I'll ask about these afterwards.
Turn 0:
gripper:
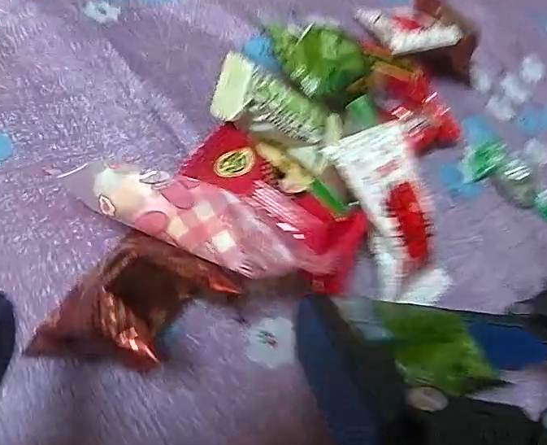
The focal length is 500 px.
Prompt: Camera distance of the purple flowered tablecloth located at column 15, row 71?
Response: 7.6 inches.

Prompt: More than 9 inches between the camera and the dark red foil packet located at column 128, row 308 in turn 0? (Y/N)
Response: N

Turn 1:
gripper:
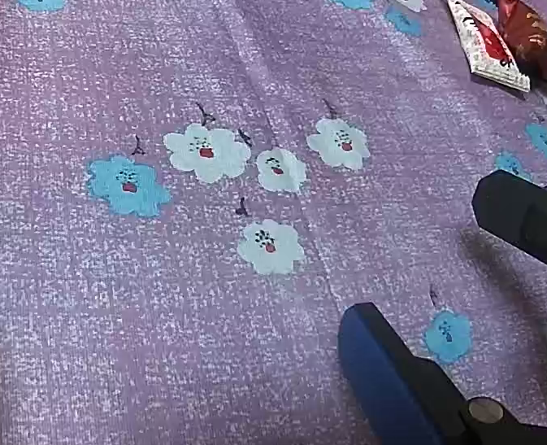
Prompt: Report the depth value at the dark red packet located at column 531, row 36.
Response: 9.3 inches or so.

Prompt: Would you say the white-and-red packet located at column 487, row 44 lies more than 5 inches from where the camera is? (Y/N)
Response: Y

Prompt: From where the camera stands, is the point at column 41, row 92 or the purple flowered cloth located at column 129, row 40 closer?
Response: The point at column 41, row 92.

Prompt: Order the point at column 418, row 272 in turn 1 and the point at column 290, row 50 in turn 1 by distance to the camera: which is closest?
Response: The point at column 418, row 272 in turn 1 is closer.

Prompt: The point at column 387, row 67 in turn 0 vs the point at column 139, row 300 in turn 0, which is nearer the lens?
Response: The point at column 139, row 300 in turn 0 sits closer.

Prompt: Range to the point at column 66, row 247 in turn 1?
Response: Its depth is about 4.9 inches.

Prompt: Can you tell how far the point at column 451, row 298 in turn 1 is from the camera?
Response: Somewhere near 6.2 inches.

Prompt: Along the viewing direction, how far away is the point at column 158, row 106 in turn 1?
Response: Roughly 6.2 inches from the viewpoint.

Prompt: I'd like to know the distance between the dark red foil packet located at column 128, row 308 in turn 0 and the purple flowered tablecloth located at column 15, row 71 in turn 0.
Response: It comes to 5.1 inches.

